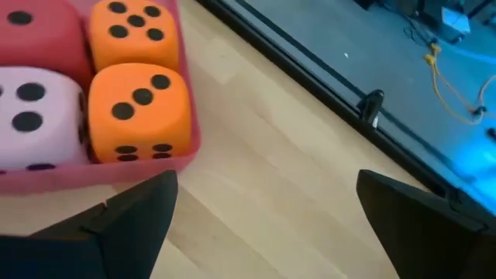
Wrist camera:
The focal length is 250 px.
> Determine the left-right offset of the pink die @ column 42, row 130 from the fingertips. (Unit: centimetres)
15.7 centimetres to the left
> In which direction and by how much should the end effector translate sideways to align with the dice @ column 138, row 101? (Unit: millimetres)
101 millimetres to the left
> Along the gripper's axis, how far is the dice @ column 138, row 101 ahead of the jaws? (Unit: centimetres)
10.9 centimetres
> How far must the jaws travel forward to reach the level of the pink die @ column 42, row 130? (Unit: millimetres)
73 millimetres
